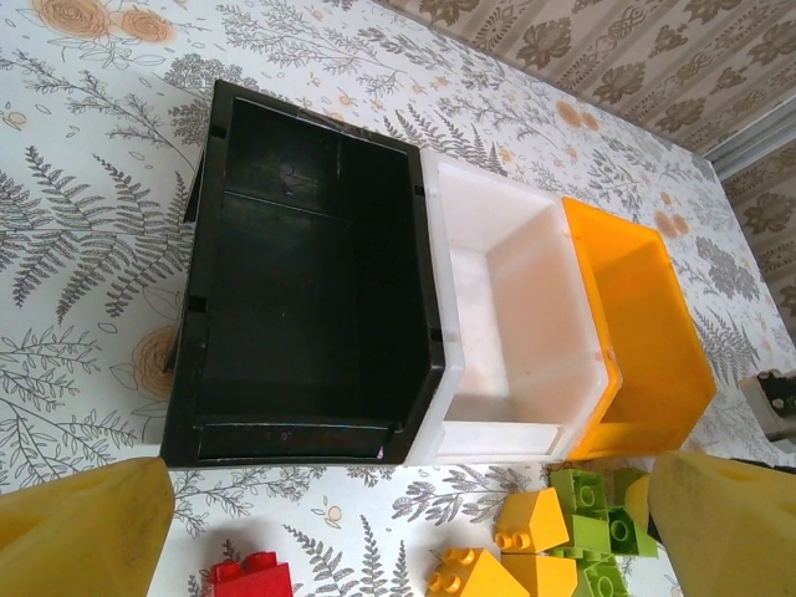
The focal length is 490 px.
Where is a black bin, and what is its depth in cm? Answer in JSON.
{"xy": [311, 357], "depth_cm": 28.7}
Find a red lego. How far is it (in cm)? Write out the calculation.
Location: (255, 577)
Edge pixels: (210, 574), (289, 574)
Apparent size = 289 - 210 = 79 px
Physical size ≈ 3.3 cm
Distance = focal length × physical size / apparent size = 490 × 3.3 / 79 = 20.5 cm
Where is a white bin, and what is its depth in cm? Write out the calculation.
Location: (524, 384)
Edge pixels: (504, 462), (519, 183)
Apparent size = √((519 - 504)² + (462 - 183)²) = 279 px
Physical size ≈ 18.3 cm
Distance = focal length × physical size / apparent size = 490 × 18.3 / 279 = 32.1 cm
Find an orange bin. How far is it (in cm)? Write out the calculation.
Location: (662, 388)
Edge pixels: (638, 225), (643, 454)
Apparent size = √((643 - 638)² + (454 - 225)²) = 229 px
Physical size ≈ 18.0 cm
Distance = focal length × physical size / apparent size = 490 × 18.0 / 229 = 38.5 cm
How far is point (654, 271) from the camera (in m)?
0.402
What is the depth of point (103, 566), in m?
0.075
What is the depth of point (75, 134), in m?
0.273
